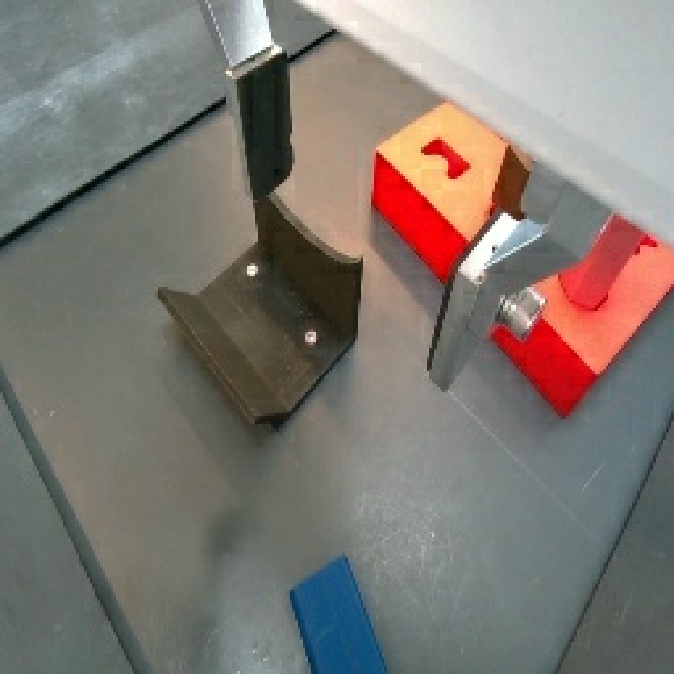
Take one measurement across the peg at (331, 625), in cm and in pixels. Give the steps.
Real size ≈ 3.9 cm
Endpoints: (302, 635), (367, 613)
Size in the image = √((367 - 302)² + (635 - 613)²) = 69 px
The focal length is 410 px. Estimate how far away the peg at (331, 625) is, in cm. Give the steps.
Depth = focal length · real size / size in the image = 410 · 3.9 / 69 = 23.2 cm
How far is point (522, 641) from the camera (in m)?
0.249
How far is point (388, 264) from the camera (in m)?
0.382
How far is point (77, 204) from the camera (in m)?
0.414
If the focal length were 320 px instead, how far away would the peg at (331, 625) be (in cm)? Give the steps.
Depth = focal length · real size / size in the image = 320 · 3.9 / 69 = 18.1 cm
